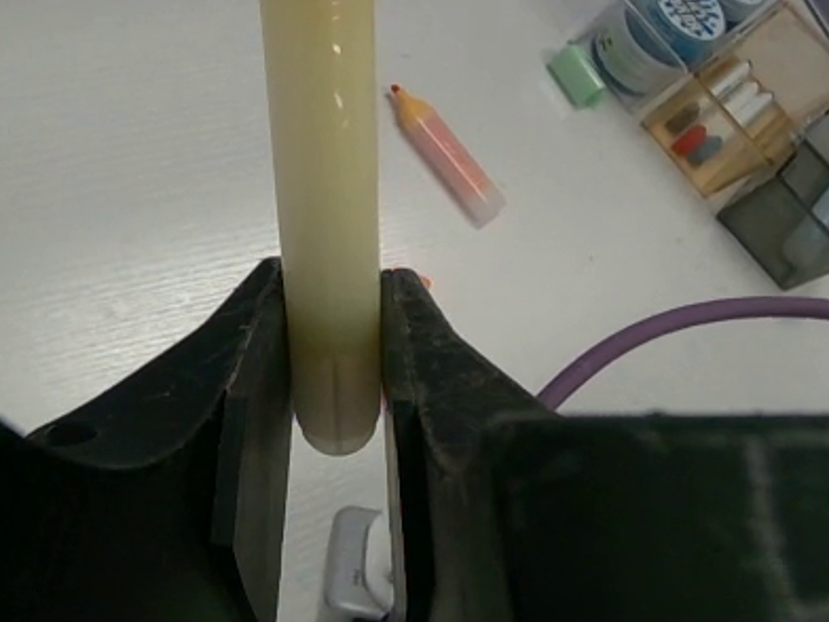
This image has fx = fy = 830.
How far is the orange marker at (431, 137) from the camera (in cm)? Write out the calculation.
True span ≈ 10.3 cm
Endpoints: (391, 86), (493, 215)
Span in the image = √((493 − 391)² + (215 − 86)²) = 164 px
Depth = focal length × true span / span in the image = 830 × 10.3 / 164 = 52.1 cm
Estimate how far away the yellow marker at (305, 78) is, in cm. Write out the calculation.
True span ≈ 1.3 cm
Endpoints: (267, 79), (373, 77)
Span in the image = √((373 − 267)² + (79 − 77)²) = 106 px
Depth = focal length × true span / span in the image = 830 × 1.3 / 106 = 10.2 cm
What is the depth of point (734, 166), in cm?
58.7
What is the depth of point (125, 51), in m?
0.467
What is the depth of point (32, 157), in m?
0.418
